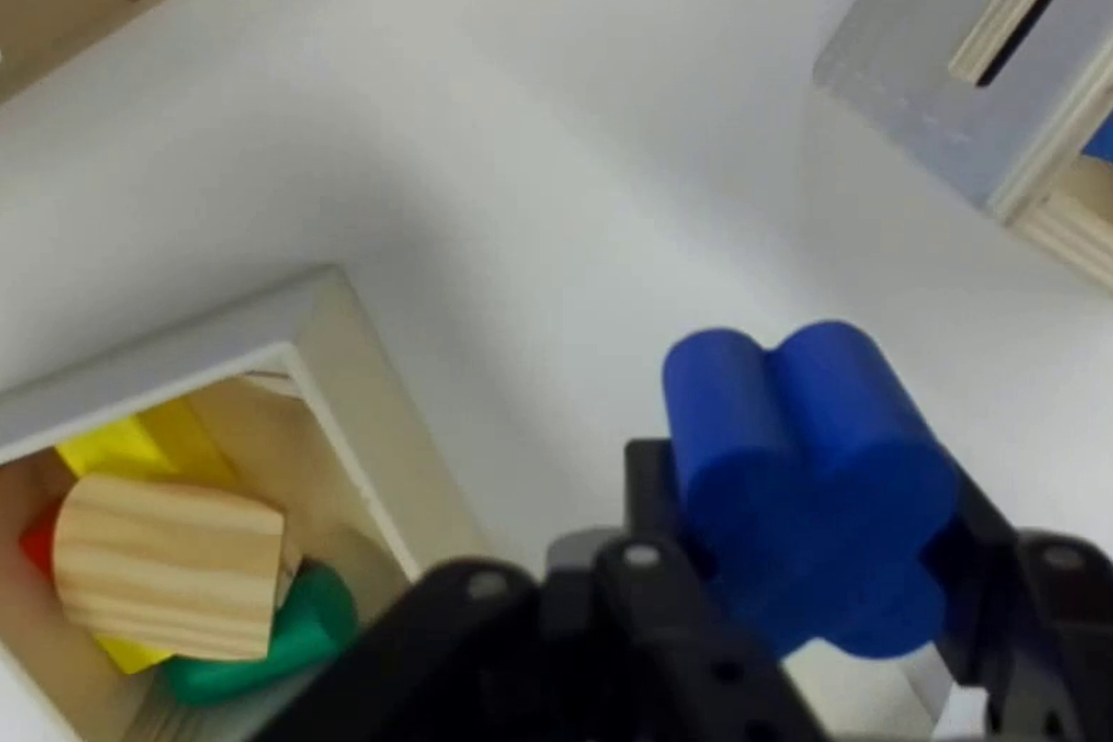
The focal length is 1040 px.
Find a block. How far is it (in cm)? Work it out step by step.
Pixel: (171, 572)
Opposite edges: (55, 543), (284, 589)
Span in the image = √((284 - 55)² + (589 - 543)²) = 234 px
Physical span ≈ 7.1 cm
Depth = focal length × physical span / span in the image = 1040 × 7.1 / 234 = 31.6 cm
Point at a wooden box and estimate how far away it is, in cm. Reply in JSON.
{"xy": [273, 363], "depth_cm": 27.7}
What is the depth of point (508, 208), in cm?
32.4
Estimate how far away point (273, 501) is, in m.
0.362
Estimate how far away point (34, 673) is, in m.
0.322
